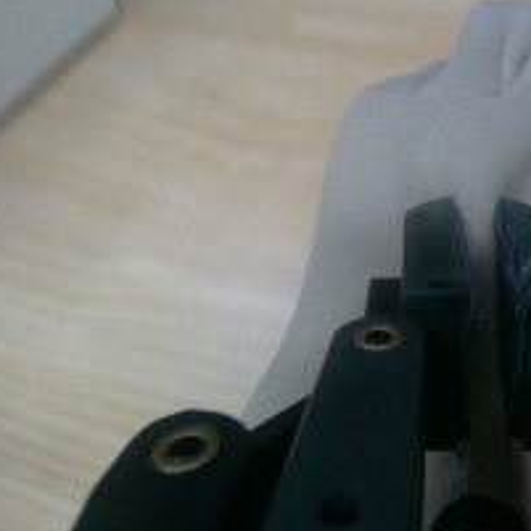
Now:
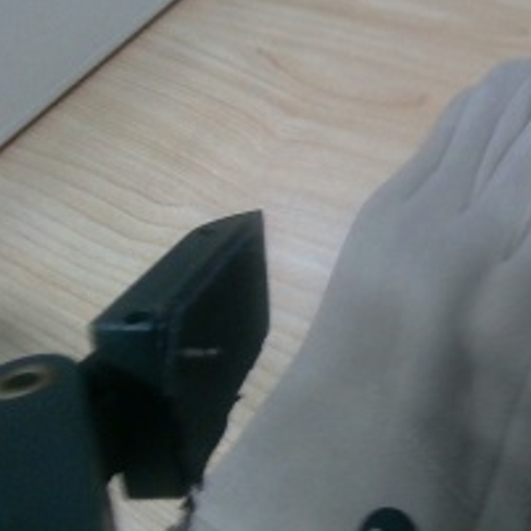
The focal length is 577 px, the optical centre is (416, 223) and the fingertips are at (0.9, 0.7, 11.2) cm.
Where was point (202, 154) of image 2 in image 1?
[145, 198]
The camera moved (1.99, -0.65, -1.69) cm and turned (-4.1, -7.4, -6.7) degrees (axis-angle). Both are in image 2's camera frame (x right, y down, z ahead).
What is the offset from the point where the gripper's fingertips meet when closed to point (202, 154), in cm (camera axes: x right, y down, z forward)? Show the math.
In image 1: (145, 198)
Lens distortion: small
Corrected for the turn = (145, 198) rotated by (4.1, 7.4, 6.7) degrees = (236, 133)
Parallax in x = 236 - 202 = 34 px
Pixels from centre = 236 - 416 = -180 px
Depth = (focal length × move right - pixels from centre × move ahead) / parallax = (577 × 1.99 - (-180) × (-1.69)) / 34 = (1148.23 - 304.2) / 34 = 844.03 / 34 = 24.8 cm
Right of the camera = (x - centre x) × depth / focal length = (202 - 416) × 24.8 / 577 = -9.2 cm
Down from the camera = (y - centre y) × depth / focal length = (154 - 223) × 24.8 / 577 = -3.0 cm
Offset = (right, down, depth) - fingertips = (-9.2, -3.0, 24.8) - (0.9, 0.7, 11.2) = (-10.1, -3.7, 13.6) cm
Would closing now pinch that exact spot? no
